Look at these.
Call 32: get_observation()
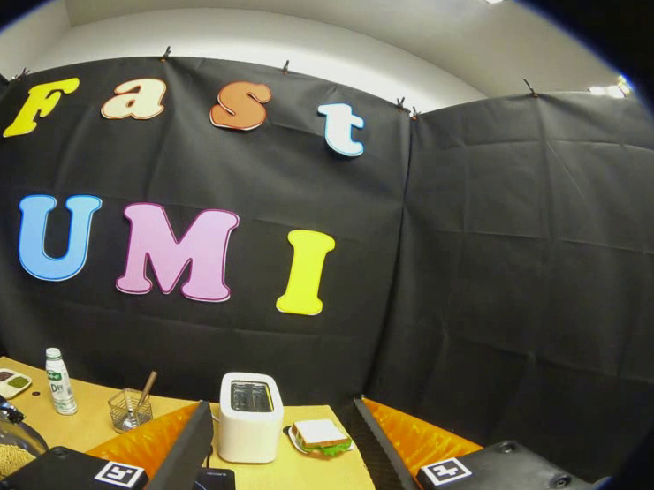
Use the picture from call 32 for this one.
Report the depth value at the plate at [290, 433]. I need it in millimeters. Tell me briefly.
535 mm or so.
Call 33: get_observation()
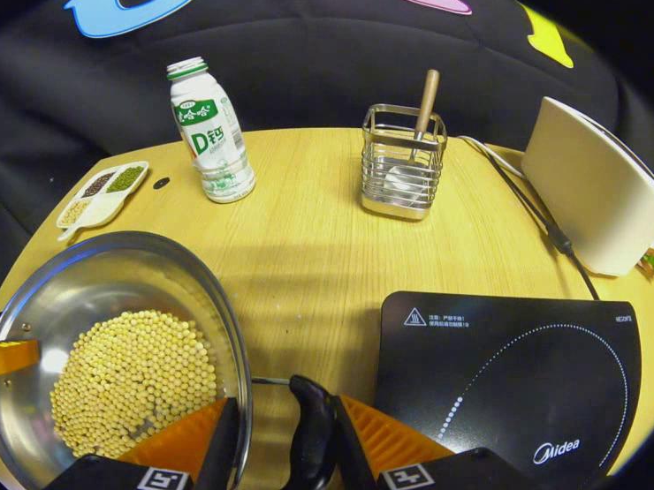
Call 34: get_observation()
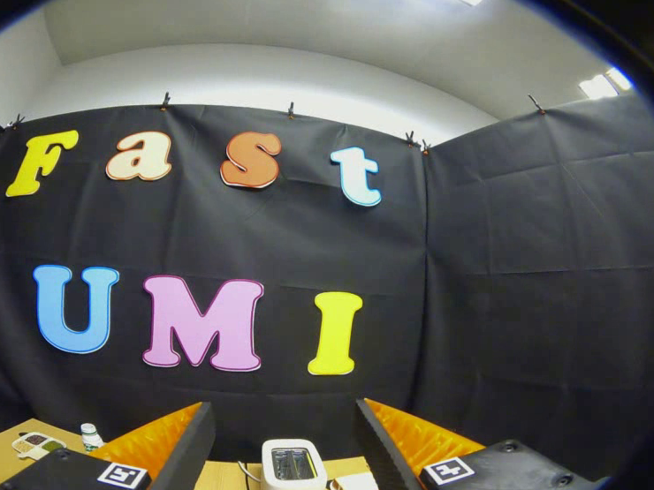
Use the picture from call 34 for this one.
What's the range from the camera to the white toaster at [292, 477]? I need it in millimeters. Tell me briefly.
Close to 374 mm.
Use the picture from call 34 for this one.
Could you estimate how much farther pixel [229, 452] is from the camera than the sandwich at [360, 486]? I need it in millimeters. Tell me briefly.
221 mm behind.
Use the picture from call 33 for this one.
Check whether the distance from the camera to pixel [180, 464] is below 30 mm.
No
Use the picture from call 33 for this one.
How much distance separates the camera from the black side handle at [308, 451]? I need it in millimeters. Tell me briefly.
Roughly 89 mm from the viewpoint.
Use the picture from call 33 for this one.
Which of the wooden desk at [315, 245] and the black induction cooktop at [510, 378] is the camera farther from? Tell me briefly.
My answer is the wooden desk.
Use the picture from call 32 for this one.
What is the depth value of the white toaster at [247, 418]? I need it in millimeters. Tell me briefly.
Roughly 405 mm.
